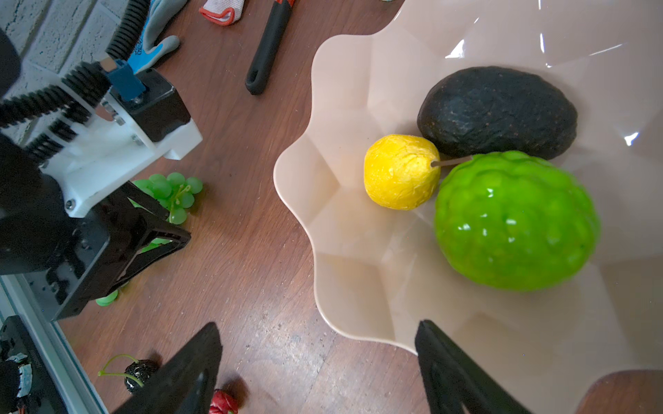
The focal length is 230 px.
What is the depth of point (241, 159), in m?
0.275
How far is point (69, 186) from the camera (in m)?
0.155
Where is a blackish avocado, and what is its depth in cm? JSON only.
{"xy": [491, 108], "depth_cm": 13.8}
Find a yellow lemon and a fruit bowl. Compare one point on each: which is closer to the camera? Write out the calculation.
Yellow lemon: at (401, 178), depth ≈ 15.0 cm
Fruit bowl: at (546, 339), depth ≈ 12.5 cm
Comparison: 12.5 < 15.0
Answer: fruit bowl
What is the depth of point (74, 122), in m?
0.145
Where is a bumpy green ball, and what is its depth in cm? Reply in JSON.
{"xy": [519, 225], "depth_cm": 10.9}
